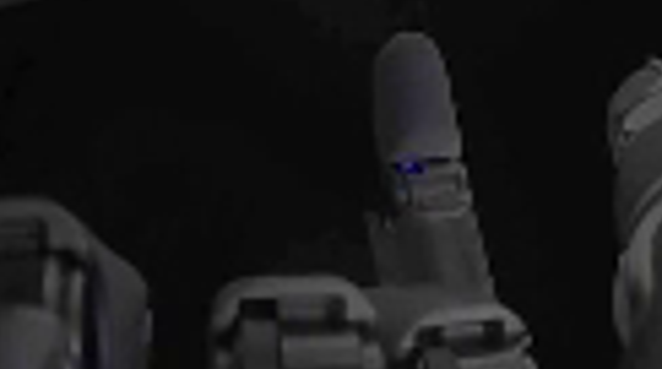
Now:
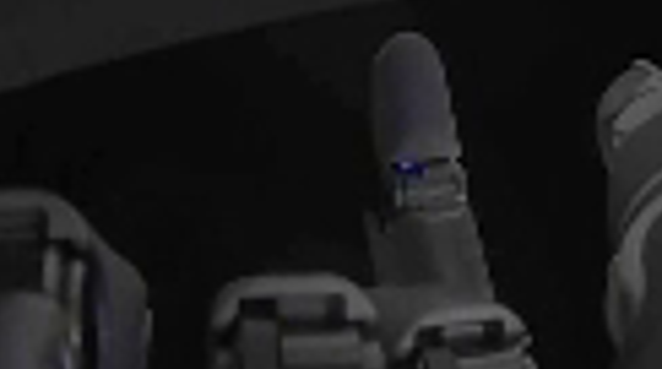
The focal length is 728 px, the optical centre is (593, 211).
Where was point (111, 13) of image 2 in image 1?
out of view
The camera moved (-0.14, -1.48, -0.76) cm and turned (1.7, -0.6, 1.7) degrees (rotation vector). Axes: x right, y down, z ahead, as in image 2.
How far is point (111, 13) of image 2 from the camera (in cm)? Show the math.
Same point in image 1: out of view, so can't triangulate
Estimated depth ≈ 31.6 cm
